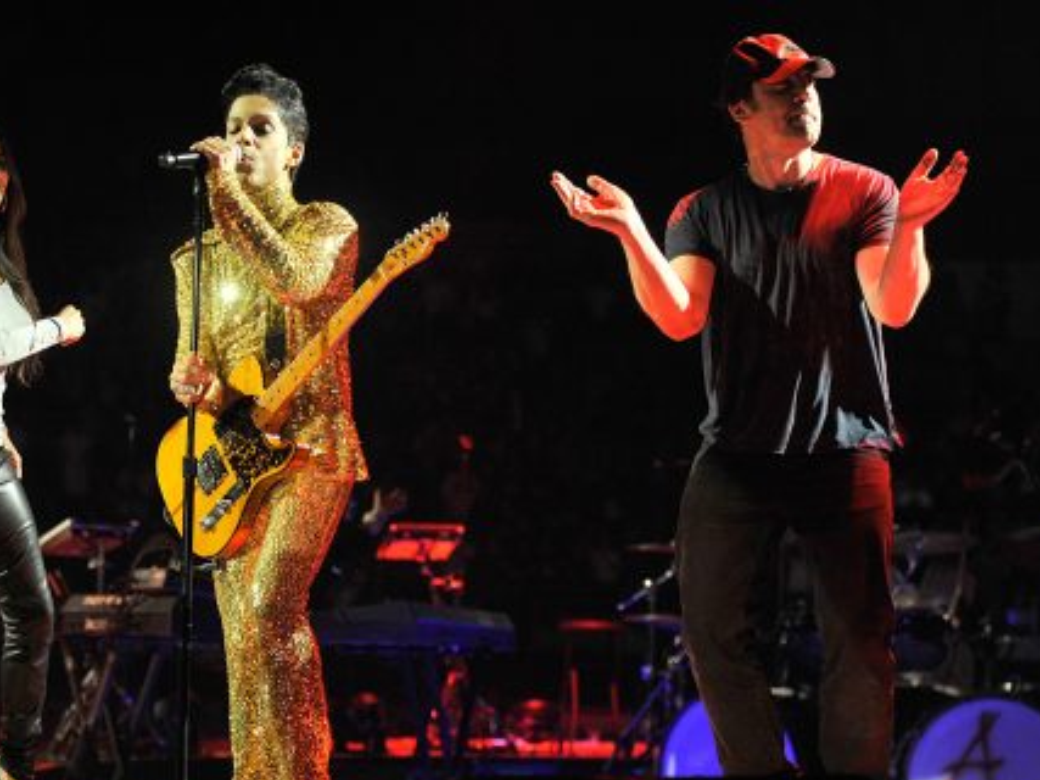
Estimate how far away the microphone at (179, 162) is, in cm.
460.2
